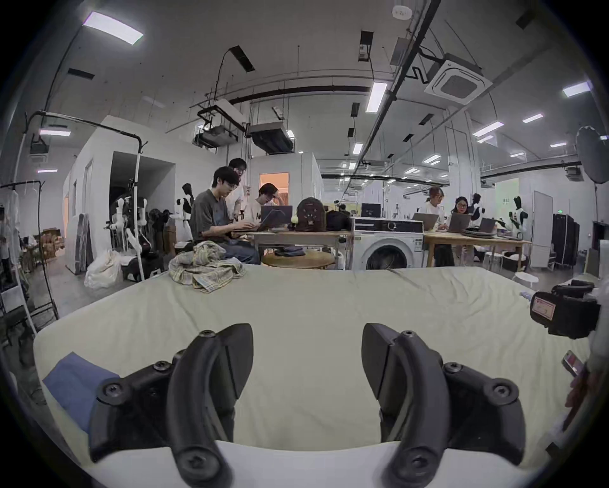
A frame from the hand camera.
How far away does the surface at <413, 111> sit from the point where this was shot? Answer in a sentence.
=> The camera sees the surface at <413, 111> at a depth of 480.7 cm.
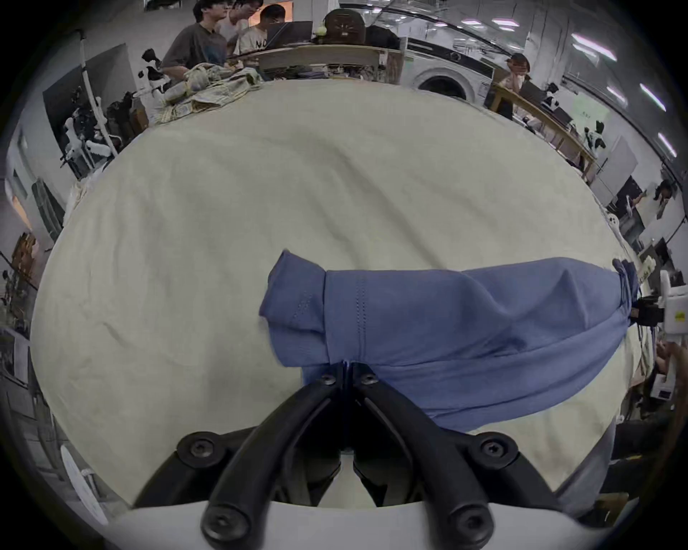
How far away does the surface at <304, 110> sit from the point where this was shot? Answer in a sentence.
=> The camera sees the surface at <304, 110> at a depth of 27.2 cm.
